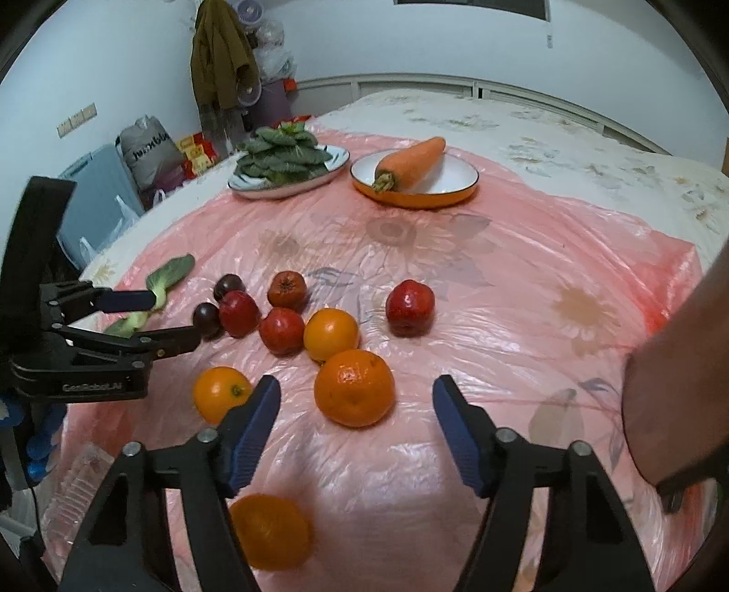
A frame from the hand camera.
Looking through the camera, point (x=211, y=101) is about 115.4 centimeters away.
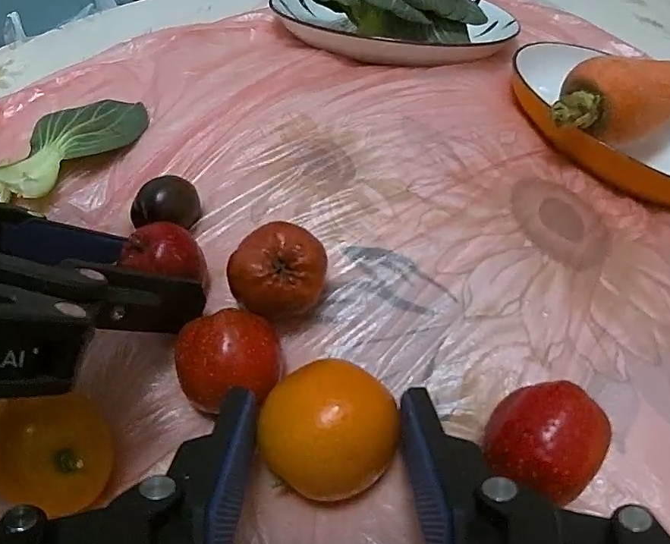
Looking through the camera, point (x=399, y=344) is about 14.2 centimeters away.
